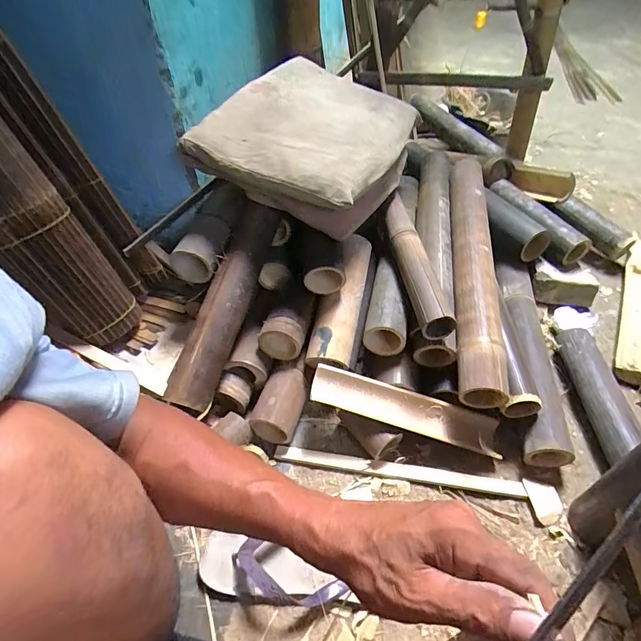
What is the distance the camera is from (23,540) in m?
0.14

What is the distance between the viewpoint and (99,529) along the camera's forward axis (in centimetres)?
16.1

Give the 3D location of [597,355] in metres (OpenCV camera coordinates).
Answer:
(0.465, 0.058, 0.671)

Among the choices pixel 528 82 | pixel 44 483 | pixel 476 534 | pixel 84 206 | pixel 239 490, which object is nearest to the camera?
pixel 44 483

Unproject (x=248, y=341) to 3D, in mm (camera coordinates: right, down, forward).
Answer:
(-119, 35, 658)

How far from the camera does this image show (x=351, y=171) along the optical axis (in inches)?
23.09

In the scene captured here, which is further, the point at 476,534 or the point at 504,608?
the point at 476,534

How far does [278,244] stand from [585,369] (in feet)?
1.86

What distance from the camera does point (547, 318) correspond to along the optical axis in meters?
0.79

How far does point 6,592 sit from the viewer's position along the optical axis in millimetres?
136

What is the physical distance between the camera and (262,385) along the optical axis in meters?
0.66

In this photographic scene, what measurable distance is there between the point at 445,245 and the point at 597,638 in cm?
58.9

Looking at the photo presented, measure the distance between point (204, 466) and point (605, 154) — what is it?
1467 millimetres

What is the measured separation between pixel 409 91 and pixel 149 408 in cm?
119.6

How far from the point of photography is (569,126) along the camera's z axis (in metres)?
1.38

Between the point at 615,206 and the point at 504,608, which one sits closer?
the point at 504,608

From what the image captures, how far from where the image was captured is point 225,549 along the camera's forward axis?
526 millimetres

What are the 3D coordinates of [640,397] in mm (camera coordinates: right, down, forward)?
(543, 130, 678)

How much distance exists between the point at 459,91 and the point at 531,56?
0.953 ft

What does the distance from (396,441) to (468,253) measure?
1.137 ft

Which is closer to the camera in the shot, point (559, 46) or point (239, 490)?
point (239, 490)

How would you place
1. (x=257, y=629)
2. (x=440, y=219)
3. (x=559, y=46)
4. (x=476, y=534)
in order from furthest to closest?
(x=559, y=46) > (x=440, y=219) > (x=257, y=629) > (x=476, y=534)

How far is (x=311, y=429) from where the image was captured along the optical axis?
2.158 ft
